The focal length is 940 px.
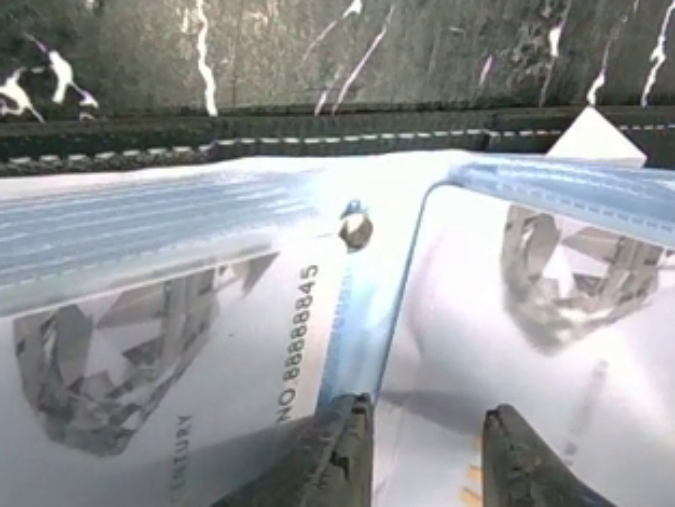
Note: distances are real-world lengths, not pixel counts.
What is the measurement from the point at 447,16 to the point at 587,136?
1.30 inches

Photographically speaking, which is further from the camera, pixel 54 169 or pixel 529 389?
pixel 529 389

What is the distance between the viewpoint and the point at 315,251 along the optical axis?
0.116 metres

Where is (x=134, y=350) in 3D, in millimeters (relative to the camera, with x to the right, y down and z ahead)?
(-22, 11, 105)

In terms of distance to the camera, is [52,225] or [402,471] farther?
[402,471]

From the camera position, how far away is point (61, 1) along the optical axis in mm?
99

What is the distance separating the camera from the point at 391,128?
127 millimetres

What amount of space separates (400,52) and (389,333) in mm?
43

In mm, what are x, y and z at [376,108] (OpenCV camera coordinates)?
(6, -19, 126)

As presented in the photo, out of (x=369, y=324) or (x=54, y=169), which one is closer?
(x=54, y=169)

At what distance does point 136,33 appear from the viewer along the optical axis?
10.4cm

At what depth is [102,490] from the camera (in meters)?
0.113

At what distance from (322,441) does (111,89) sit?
51 millimetres

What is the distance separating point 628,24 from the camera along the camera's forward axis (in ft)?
0.464

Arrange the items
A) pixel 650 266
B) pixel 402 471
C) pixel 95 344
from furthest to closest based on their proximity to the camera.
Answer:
pixel 402 471
pixel 650 266
pixel 95 344

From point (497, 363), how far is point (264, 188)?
0.157 feet

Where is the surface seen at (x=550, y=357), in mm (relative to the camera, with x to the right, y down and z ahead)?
(33, 16, 139)

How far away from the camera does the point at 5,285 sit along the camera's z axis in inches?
3.69

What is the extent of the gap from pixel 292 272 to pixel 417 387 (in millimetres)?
40

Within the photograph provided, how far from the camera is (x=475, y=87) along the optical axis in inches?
5.21

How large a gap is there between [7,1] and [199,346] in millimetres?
42

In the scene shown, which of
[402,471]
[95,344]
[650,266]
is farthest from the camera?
[402,471]

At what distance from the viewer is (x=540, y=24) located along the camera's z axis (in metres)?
0.132
